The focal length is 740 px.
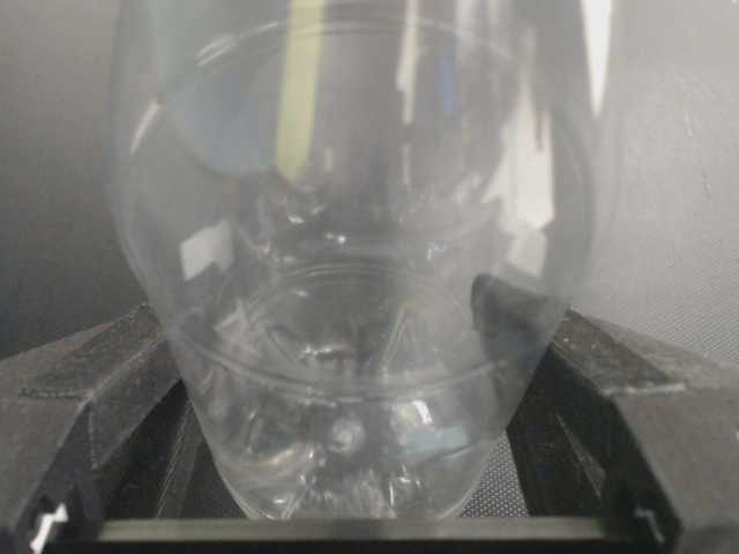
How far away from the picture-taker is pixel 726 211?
218mm

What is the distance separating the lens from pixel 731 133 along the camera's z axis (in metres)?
0.237
